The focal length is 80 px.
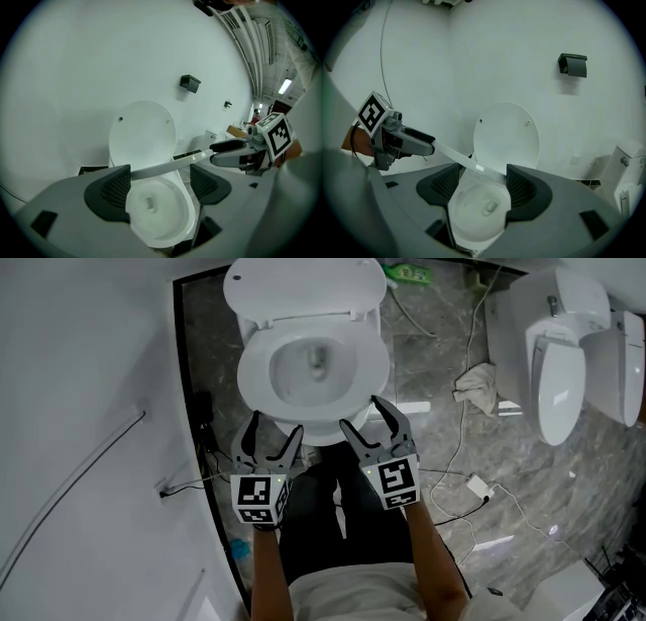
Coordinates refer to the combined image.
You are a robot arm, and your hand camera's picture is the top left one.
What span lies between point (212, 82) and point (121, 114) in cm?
114.2

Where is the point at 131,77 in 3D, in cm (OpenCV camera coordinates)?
(-21.2, -37.6, 48.1)

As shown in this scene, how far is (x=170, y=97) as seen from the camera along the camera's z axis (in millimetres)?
677

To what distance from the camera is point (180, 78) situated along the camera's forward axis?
0.632 metres

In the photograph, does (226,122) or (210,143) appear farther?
(226,122)

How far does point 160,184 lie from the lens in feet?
1.453

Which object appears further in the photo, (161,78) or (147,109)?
(161,78)

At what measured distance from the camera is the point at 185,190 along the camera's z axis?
1.124ft

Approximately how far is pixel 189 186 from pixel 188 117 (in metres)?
0.833

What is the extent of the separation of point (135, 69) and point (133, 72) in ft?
0.097

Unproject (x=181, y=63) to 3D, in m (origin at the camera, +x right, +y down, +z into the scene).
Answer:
(0.197, -0.605, 0.565)

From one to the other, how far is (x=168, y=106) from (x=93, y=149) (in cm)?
84.3

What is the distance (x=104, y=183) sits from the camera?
0.125ft

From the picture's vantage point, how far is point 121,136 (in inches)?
12.98

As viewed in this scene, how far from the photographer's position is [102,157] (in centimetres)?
63.9

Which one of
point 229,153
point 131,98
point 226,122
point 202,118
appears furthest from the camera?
point 226,122

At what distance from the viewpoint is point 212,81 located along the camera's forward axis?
2.640 ft
